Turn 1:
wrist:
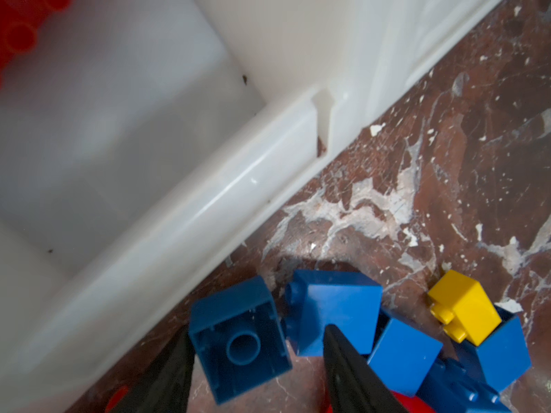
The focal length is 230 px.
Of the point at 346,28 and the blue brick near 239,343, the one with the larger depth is the blue brick near 239,343.
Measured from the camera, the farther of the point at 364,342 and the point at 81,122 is the point at 364,342.
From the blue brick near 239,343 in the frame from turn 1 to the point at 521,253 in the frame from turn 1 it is 18 centimeters.
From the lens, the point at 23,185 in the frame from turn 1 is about 7 centimeters away.
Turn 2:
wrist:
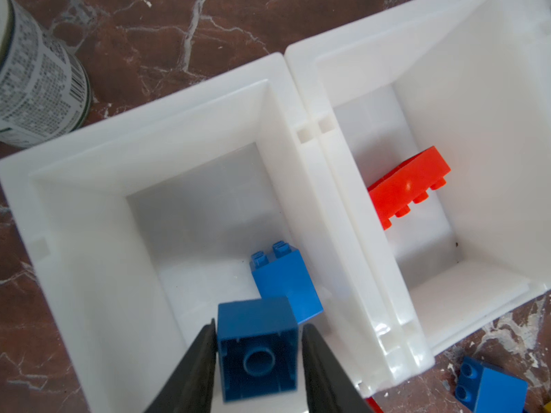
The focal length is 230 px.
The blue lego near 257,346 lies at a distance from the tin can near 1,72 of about 16 centimeters.
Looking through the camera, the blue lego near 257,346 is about 9 centimeters away.
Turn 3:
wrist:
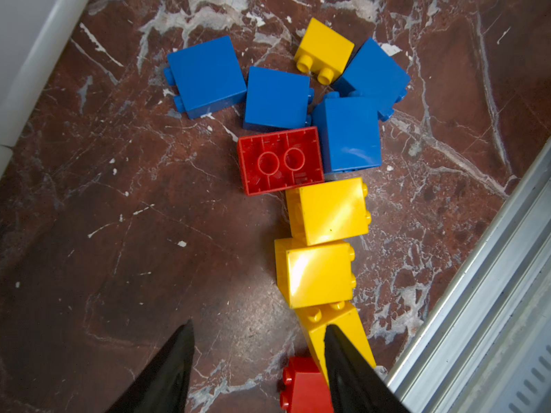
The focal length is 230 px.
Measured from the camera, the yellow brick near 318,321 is 14 centimeters away.
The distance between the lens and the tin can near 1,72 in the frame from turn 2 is 10 centimeters.
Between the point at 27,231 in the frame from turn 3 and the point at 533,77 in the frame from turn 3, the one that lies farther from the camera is the point at 533,77 in the frame from turn 3.
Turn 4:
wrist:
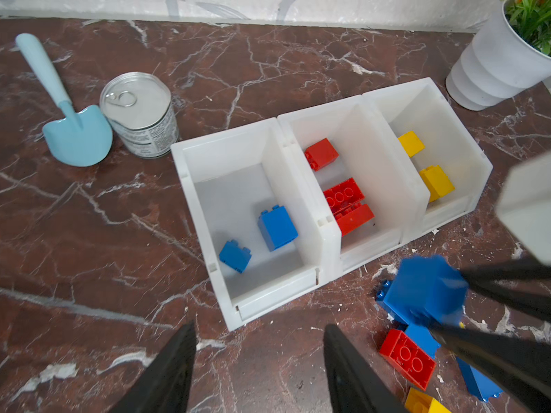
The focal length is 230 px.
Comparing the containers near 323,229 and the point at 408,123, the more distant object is the point at 408,123.
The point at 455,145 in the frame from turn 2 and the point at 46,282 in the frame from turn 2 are 24 centimeters apart.
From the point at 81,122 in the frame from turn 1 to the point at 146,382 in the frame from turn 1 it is 8 centimeters.
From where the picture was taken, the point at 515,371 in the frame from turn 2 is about 20 centimeters away.
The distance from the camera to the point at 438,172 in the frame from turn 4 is 35 centimeters.
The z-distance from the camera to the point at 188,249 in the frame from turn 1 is 6 centimeters.
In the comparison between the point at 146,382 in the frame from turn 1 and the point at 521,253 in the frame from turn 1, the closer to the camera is the point at 146,382 in the frame from turn 1.
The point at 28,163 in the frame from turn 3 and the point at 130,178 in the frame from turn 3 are 6 centimeters apart.
